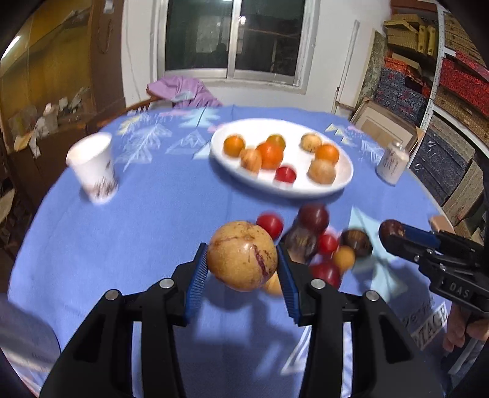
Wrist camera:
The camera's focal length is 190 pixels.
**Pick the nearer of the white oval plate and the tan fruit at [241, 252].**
tan fruit

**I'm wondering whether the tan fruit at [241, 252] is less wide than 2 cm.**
nope

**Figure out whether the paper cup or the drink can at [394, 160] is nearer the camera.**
paper cup

